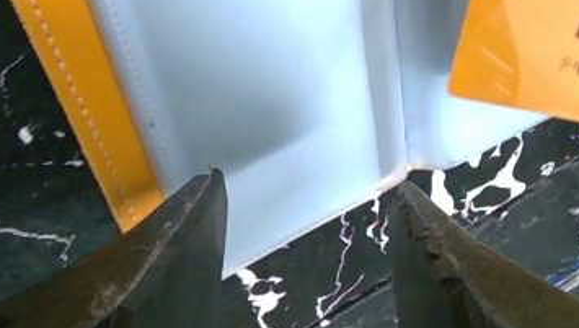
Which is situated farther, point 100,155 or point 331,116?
point 331,116

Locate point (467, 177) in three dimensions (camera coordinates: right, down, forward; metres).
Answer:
(0.058, 0.004, 0.227)

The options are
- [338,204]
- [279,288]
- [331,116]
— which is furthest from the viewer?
[279,288]

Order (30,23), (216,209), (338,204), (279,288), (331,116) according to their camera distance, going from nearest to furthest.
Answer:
(30,23)
(216,209)
(331,116)
(338,204)
(279,288)

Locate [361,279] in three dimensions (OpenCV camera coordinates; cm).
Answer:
(2.4, 3.7, 23.1)

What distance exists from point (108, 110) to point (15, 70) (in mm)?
19

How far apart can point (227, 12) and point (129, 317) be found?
0.074 metres

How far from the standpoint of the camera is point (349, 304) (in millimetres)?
238

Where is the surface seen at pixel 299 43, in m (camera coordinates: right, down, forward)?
(0.002, -0.026, 0.150)

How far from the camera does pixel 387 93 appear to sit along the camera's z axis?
173 millimetres

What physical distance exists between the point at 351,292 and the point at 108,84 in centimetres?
12.5

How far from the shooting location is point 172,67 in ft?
0.459

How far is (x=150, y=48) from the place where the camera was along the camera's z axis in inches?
5.32

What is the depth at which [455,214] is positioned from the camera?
0.236m

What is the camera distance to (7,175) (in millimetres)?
148

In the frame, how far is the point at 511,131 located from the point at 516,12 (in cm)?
6.8

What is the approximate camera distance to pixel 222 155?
0.159 meters

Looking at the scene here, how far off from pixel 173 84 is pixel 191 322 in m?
0.048

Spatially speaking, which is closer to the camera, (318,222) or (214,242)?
(214,242)

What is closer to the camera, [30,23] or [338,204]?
[30,23]

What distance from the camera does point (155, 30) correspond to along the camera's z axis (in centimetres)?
13.3

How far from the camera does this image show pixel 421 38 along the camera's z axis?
0.542 feet

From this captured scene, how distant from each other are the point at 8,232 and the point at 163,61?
0.053m
